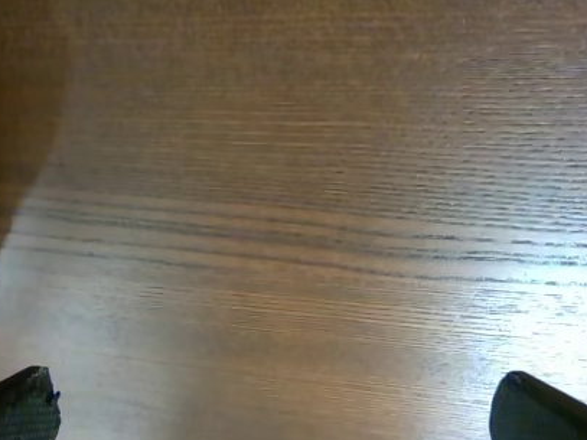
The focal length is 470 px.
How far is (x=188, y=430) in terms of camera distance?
28.9cm

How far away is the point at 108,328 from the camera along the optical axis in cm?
26.0

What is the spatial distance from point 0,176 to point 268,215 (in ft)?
0.449

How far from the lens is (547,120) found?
0.569ft

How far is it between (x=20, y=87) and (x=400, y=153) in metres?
0.167

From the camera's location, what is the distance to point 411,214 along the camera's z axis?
199 mm

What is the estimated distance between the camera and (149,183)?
21.3 centimetres

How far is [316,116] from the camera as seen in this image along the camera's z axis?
0.187 meters

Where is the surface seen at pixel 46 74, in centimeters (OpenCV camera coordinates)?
(-10.7, -6.3, 19.8)

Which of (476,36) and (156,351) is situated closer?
(476,36)

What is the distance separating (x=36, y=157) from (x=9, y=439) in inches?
6.82

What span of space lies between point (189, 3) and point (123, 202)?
96mm

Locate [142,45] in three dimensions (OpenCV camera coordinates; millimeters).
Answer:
(-61, -70, 185)

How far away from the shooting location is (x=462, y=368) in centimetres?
23.0

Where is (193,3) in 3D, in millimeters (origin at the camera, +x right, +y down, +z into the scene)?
(-38, -82, 175)

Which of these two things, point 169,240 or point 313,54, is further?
point 169,240

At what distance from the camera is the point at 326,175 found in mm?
197

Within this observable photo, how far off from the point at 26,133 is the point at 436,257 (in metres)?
0.195

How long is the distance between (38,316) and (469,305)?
0.772 feet

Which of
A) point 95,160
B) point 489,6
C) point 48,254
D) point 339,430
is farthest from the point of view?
point 339,430

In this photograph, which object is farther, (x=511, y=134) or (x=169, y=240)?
(x=169, y=240)

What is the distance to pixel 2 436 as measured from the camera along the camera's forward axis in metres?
0.074

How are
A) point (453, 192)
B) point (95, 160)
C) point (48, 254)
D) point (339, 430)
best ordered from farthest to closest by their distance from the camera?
point (339, 430) → point (48, 254) → point (95, 160) → point (453, 192)
